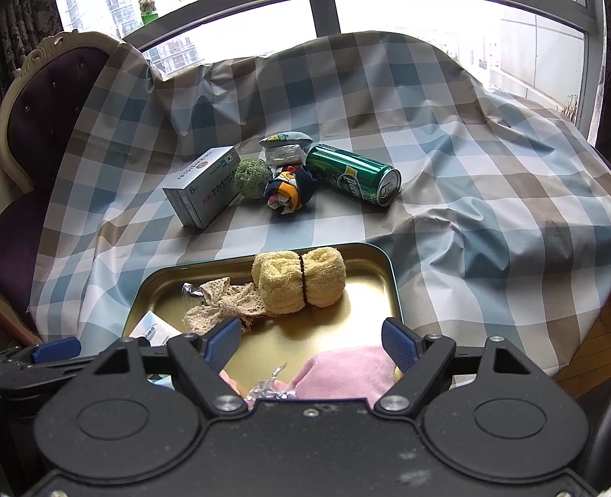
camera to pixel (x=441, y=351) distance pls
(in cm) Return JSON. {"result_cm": 8.0}
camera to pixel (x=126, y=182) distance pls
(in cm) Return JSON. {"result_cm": 58.7}
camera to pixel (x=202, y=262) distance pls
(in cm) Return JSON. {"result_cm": 35.5}
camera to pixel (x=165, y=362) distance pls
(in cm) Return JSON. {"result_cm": 8.1}
